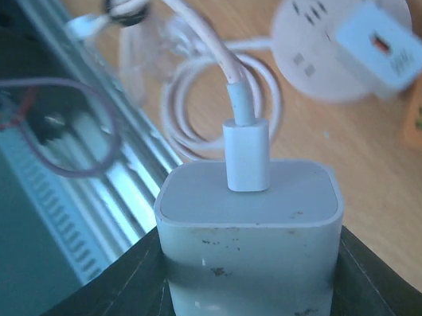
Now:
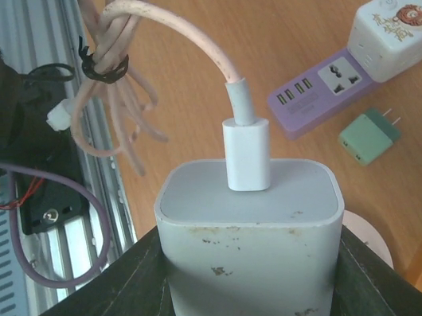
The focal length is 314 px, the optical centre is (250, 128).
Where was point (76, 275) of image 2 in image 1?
[102, 164]
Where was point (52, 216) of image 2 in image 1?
[58, 120]
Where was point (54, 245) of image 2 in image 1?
[73, 147]
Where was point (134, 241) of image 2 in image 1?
[141, 113]
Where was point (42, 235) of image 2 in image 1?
[59, 142]
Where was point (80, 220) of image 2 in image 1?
[85, 117]
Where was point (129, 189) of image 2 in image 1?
[117, 69]
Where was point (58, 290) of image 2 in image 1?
[93, 182]
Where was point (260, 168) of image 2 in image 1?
moved
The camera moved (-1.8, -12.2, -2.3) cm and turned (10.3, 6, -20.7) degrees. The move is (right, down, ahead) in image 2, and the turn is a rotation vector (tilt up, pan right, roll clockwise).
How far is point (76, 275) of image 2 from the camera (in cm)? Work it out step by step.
Match in image 1: (102, 164)
Lens distortion: small
Corrected for the turn = (102, 164) rotated by (-10.3, -6, 20.7) degrees = (42, 159)
Shift in y = 159 - 275 = -116 px
Pixels from centre = 159 - 128 = 31 px
Depth = (focal length * move down - pixels from centre * move ahead) / shift = (314 * (-12.2) - 31 * (-2.3)) / (-116) = (-3830.8 - (-71.3)) / (-116) = -3759.5 / (-116) = 32.4 cm
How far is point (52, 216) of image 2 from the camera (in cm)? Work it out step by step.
Match in image 1: (58, 120)
Lens distortion: small
Corrected for the turn = (58, 120) rotated by (-10.3, -6, 20.7) degrees = (18, 99)
Shift in y = 99 - 216 = -117 px
Pixels from centre = 99 - 128 = -29 px
Depth = (focal length * move down - pixels from centre * move ahead) / shift = (314 * (-12.2) - (-29) * (-2.3)) / (-117) = (-3830.8 - 66.7) / (-117) = -3897.5 / (-117) = 33.3 cm
